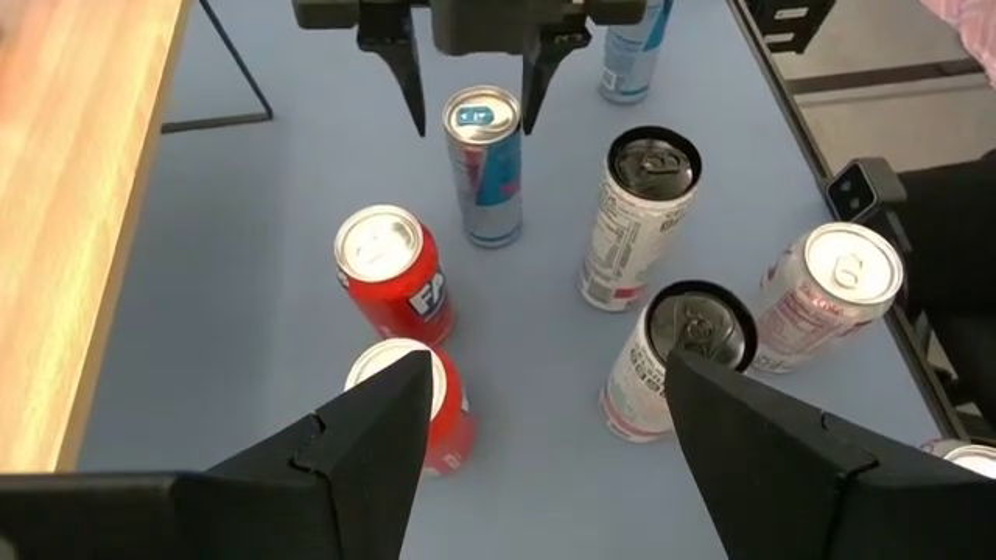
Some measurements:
If the robot picked up the red can at (392,279), it would carry it to the silver can at (831,282) by moving it to the right in the frame.
For the silver lid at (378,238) to get to the silver can at (831,282), it must be dragged across the image to the right.
